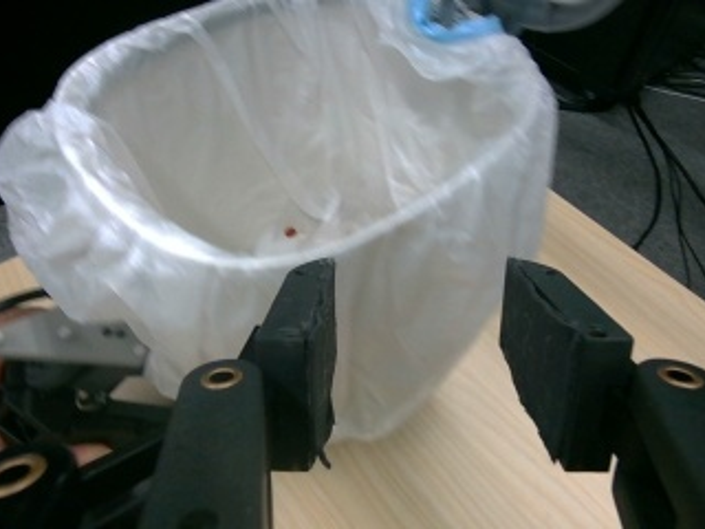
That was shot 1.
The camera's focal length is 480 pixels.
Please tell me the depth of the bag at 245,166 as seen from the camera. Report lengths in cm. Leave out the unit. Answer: 34.3
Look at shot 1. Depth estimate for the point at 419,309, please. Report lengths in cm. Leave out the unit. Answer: 20.3
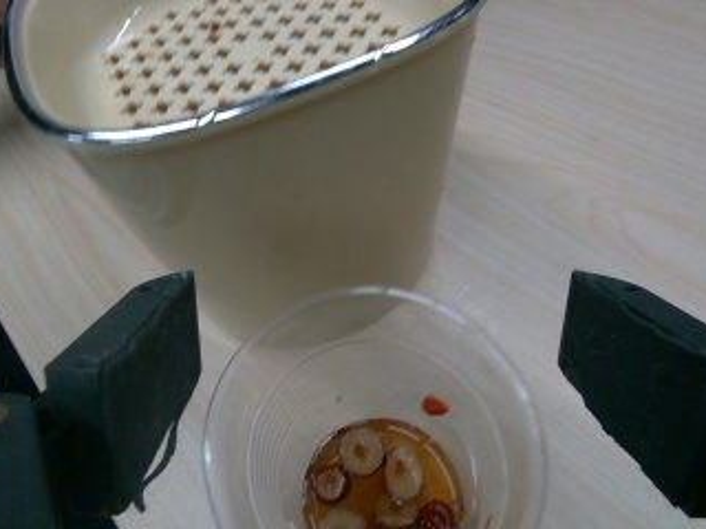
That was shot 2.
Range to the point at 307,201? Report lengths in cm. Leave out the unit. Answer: 14.2
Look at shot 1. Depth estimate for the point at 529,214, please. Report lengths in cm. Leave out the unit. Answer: 20.9
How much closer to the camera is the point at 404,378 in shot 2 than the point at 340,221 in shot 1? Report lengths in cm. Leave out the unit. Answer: 19.7
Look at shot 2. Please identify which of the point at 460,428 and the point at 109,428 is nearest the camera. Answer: point at 109,428
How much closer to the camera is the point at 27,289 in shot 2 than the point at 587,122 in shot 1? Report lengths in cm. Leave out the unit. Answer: 137.2
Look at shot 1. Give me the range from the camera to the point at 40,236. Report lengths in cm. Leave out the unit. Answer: 20.5
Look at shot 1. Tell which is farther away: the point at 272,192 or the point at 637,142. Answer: point at 637,142
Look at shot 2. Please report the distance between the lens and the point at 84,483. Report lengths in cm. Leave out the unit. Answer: 6.5
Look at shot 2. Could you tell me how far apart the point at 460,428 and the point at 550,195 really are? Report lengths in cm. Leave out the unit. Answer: 13.6
